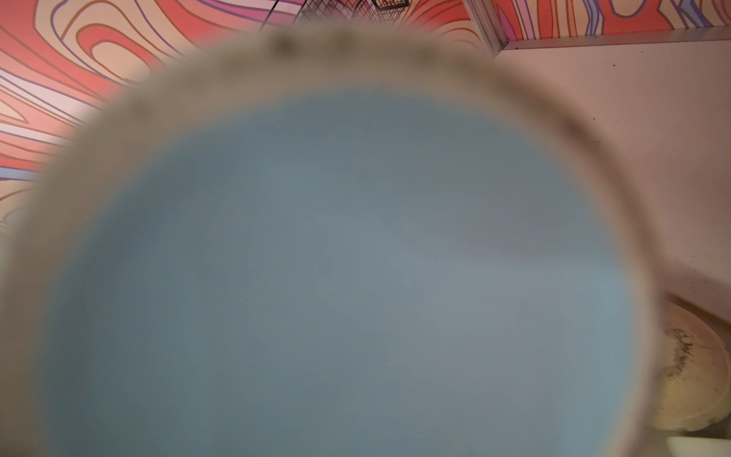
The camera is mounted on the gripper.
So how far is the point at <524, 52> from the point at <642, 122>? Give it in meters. Around 0.312 meters, point to point.
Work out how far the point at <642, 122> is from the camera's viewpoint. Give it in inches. Roughly 13.7 inches from the viewpoint.
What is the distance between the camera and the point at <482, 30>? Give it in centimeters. That's 62.8 centimeters.
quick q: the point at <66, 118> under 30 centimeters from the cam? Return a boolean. False
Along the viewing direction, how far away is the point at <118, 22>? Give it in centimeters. Depth: 43.3 centimeters.
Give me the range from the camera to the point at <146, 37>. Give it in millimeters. Estimated at 452 millimeters.
